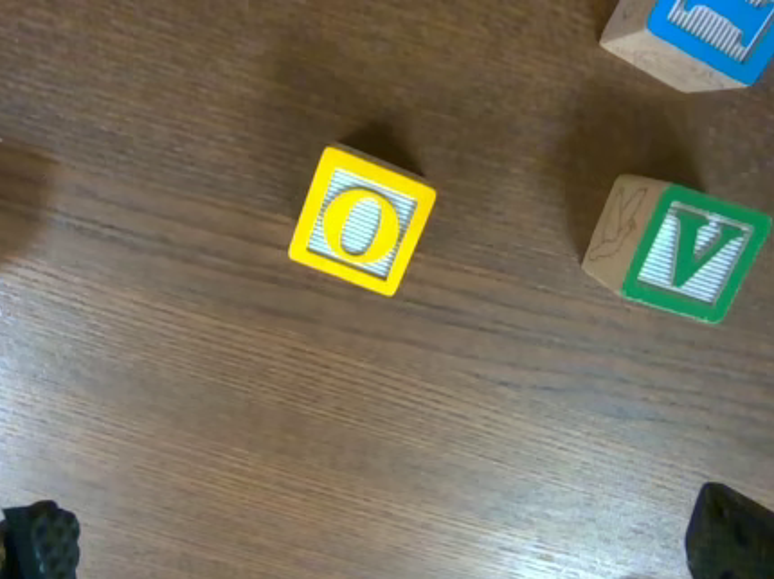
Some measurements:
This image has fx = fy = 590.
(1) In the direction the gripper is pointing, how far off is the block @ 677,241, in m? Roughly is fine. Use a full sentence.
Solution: The axial distance from the jaws to the block @ 677,241 is 0.07 m.
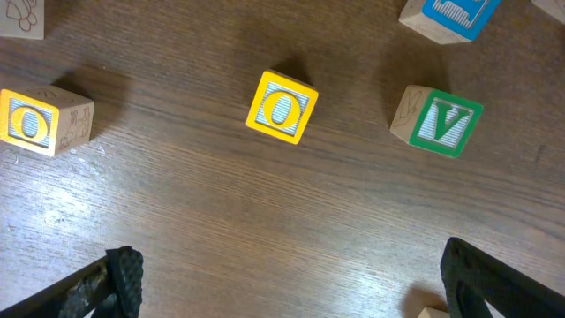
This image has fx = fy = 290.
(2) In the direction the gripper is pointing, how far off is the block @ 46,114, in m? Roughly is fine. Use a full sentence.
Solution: The axial distance from the jaws to the block @ 46,114 is 0.08 m.
